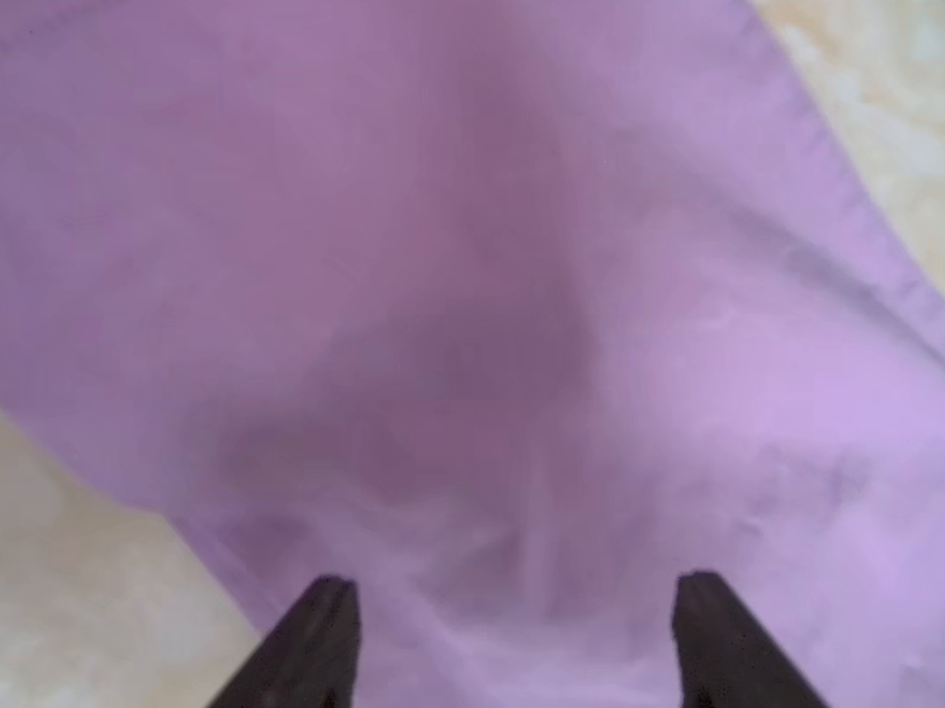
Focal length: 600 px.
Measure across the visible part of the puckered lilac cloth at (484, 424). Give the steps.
True size ≈ 19.3 cm
Edge pixels: (232, 591), (857, 180)
Size in the image = √((857 − 232)² + (591 − 180)²) = 748 px
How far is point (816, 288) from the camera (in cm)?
17.2
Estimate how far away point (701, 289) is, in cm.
15.6
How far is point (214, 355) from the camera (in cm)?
11.7
